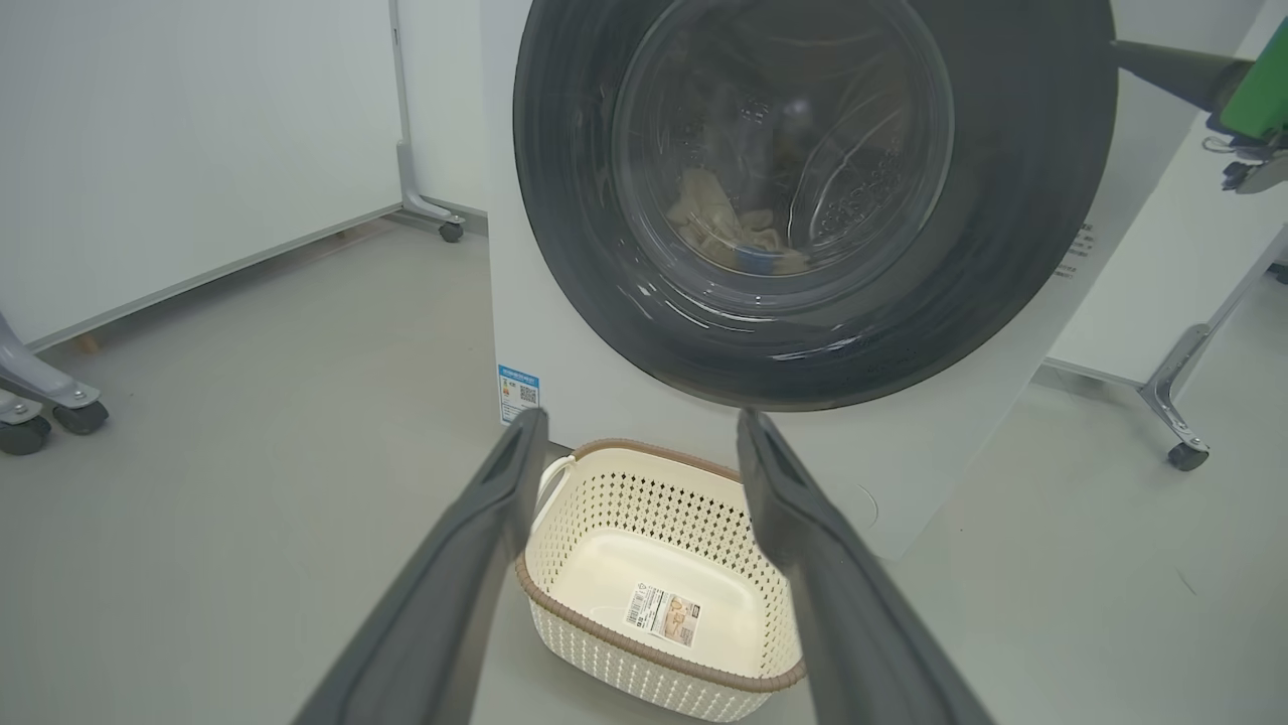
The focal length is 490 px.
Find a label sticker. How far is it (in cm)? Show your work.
Pixel: (664, 612)
Opposite edges: (630, 602), (696, 626)
Size in pixels = sqrt((696 - 630)^2 + (626 - 602)^2) = 70 px
Actual size: about 8.0 cm
Distance from the camera = focal length * actual size / size in pixels = 490 * 8.0 / 70 = 56.0 cm
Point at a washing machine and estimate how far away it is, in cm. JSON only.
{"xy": [906, 127], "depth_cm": 40.4}
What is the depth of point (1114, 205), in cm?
36.3
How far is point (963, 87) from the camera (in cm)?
35.4
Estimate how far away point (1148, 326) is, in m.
0.989
